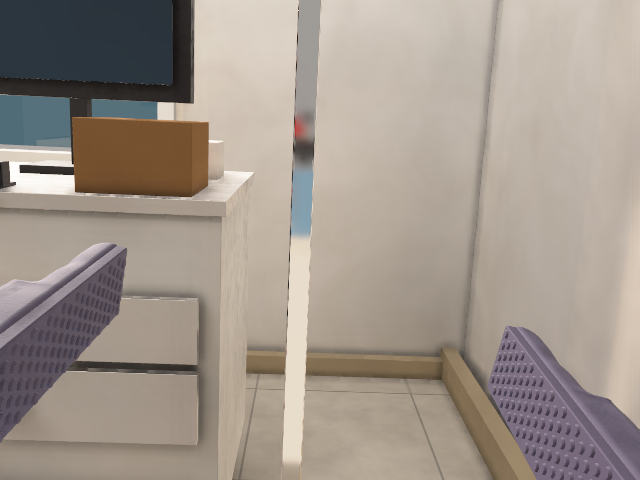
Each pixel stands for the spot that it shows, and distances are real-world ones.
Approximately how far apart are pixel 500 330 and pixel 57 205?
4.994ft

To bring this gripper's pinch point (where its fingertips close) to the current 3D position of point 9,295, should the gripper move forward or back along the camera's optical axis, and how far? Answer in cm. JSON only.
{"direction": "back", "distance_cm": 6.1}

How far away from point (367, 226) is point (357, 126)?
1.295ft

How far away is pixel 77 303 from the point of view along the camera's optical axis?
163 mm

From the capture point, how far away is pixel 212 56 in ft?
7.485

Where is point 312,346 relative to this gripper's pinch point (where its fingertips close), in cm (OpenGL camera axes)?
(-2.8, -41.5, -230.9)

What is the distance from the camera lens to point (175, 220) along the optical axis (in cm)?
114.0

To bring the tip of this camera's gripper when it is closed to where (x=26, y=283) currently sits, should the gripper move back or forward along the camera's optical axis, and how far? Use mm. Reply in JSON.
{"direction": "back", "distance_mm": 51}

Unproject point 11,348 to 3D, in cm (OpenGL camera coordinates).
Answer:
(-6.5, -2.3, -12.7)

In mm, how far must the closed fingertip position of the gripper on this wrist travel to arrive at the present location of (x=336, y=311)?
2299

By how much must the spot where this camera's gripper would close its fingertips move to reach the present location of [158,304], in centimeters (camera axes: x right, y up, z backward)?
(-30.3, -9.5, -94.1)

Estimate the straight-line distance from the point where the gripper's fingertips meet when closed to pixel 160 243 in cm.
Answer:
98.8

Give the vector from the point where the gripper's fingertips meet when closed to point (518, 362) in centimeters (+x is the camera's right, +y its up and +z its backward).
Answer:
(6.5, -1.1, 1.7)

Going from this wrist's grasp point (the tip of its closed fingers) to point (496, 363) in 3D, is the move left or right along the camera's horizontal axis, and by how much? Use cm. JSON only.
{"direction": "right", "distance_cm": 6.3}

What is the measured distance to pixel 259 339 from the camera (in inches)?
98.61

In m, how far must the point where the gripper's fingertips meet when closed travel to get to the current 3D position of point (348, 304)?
2.293

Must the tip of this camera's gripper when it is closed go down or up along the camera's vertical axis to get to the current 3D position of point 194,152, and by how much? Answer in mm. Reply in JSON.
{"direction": "up", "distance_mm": 194}

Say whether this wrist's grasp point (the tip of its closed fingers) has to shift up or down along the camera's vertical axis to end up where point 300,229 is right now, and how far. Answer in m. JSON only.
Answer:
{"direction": "up", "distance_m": 0.041}

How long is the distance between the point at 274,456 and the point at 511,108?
1386 mm

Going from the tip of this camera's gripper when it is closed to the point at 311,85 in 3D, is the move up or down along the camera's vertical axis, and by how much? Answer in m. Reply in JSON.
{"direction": "up", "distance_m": 0.228}
